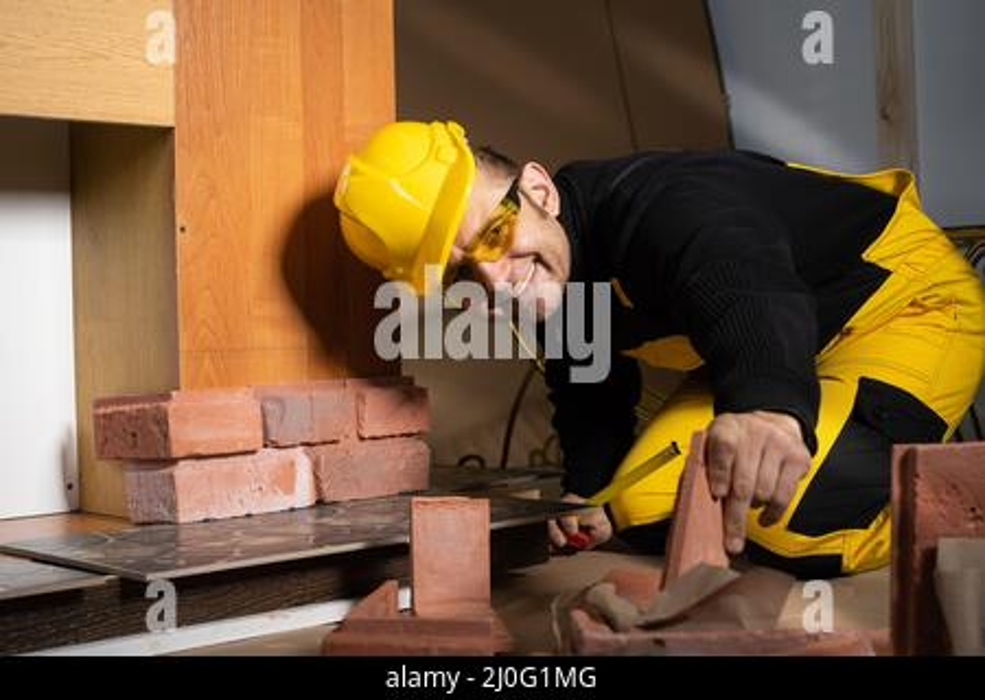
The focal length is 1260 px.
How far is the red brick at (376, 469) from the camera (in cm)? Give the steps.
Edges: (313, 472), (430, 458)
Real size ~ 22.7 cm
Apparent size = sqrt((430 - 313)**2 + (472 - 458)**2) = 118 px
Depth = focal length * real size / apparent size = 1260 * 22.7 / 118 = 242.4 cm
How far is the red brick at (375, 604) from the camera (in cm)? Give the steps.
Edges: (346, 616), (401, 610)
Real size ~ 7.6 cm
Apparent size = sqrt((401 - 346)**2 + (616 - 610)**2) = 55 px
Depth = focal length * real size / apparent size = 1260 * 7.6 / 55 = 174.1 cm
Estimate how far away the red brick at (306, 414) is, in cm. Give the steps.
Edges: (262, 418), (354, 410)
Real size ~ 17.0 cm
Apparent size = sqrt((354 - 262)**2 + (418 - 410)**2) = 92 px
Depth = focal length * real size / apparent size = 1260 * 17.0 / 92 = 232.8 cm
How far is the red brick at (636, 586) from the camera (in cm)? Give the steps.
Edges: (602, 578), (662, 578)
Real size ~ 8.2 cm
Apparent size = 662 - 602 = 60 px
Depth = focal length * real size / apparent size = 1260 * 8.2 / 60 = 172.2 cm
